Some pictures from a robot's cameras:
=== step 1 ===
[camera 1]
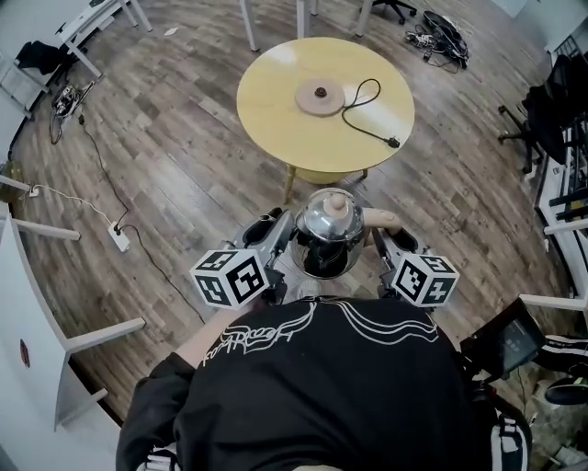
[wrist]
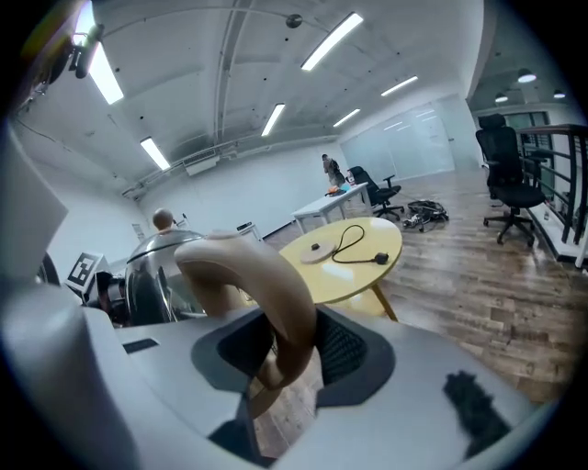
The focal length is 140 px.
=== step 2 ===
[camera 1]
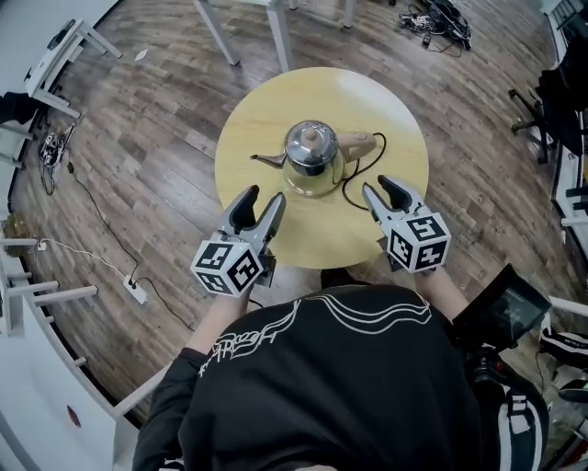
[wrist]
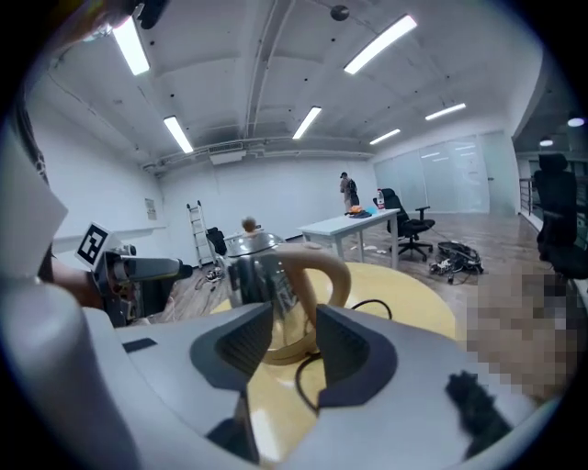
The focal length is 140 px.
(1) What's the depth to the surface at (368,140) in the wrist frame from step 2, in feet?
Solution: Estimated at 15.9 feet.
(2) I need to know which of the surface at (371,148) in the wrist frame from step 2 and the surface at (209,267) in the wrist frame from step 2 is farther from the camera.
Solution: The surface at (371,148) in the wrist frame from step 2 is the farther one.
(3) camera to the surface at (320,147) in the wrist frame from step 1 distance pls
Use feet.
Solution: Roughly 18.5 feet from the viewpoint.
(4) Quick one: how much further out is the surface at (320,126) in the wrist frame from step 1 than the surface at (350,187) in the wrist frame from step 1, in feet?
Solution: Something like 10.2 feet.
